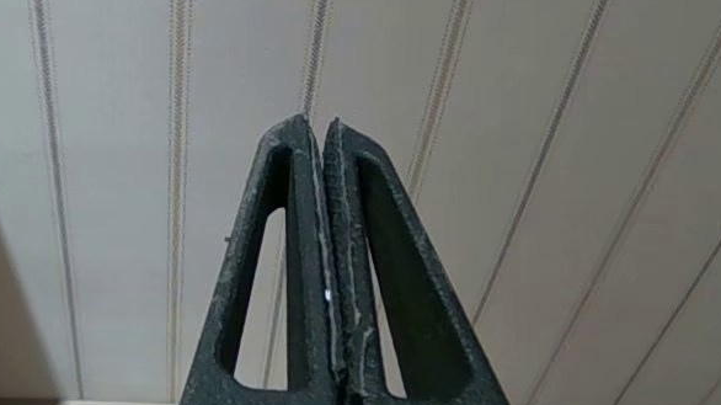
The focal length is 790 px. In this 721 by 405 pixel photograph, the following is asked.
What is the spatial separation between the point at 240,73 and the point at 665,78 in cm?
35.9

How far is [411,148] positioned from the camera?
76.5 centimetres

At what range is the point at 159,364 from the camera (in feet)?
3.299

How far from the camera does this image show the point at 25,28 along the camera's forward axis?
0.664m

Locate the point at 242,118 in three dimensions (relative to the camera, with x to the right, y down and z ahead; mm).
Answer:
(-112, -78, 737)

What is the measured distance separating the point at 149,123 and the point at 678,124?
474 millimetres

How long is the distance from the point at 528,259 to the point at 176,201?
36.9 centimetres

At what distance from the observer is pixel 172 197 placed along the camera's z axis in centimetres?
80.5

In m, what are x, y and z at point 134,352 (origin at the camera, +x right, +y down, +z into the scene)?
(-0.288, 0.189, 0.989)

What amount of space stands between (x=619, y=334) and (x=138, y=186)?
0.555 m

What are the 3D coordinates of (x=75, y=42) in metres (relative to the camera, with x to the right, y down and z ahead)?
(-0.253, -0.142, 0.676)

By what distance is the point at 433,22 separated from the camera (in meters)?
0.672

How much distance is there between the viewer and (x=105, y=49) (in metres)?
0.681

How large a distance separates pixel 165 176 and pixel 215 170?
0.053m

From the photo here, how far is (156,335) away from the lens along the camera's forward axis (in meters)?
0.965

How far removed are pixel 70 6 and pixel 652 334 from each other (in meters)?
0.706

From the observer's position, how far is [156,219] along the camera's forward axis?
2.716 feet

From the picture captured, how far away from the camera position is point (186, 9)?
656mm
